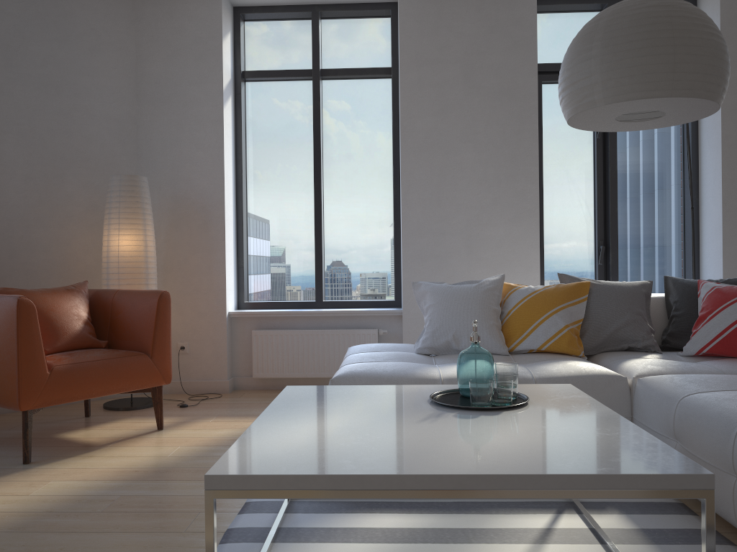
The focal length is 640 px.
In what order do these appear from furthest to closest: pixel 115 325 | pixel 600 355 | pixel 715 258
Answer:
pixel 715 258 > pixel 115 325 > pixel 600 355

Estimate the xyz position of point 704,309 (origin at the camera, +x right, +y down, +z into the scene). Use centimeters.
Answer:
(174, 17, 330)

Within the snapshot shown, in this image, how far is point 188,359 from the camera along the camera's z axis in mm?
4729

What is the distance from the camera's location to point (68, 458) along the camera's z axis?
308 centimetres

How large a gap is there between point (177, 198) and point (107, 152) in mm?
571

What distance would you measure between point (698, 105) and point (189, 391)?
379cm

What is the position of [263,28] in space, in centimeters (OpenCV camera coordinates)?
(-85, -201, 516)

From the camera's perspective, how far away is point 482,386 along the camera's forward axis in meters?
2.00

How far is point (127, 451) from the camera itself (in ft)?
10.5

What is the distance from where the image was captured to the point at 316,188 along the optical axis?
16.5ft

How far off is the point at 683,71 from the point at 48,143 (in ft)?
12.8

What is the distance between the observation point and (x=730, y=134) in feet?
15.0

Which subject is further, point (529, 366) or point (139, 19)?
point (139, 19)

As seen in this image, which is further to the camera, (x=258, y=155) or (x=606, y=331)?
(x=258, y=155)

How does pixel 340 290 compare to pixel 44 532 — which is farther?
pixel 340 290

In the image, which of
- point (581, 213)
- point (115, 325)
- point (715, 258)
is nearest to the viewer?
point (115, 325)

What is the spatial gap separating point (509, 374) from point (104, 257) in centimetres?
306

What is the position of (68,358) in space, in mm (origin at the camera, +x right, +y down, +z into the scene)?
(-1521, 417, 3230)

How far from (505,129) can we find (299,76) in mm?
1697

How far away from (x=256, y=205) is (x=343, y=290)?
3.22ft

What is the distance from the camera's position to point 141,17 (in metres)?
4.73

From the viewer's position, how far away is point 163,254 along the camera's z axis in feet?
15.5

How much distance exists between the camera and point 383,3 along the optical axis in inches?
197
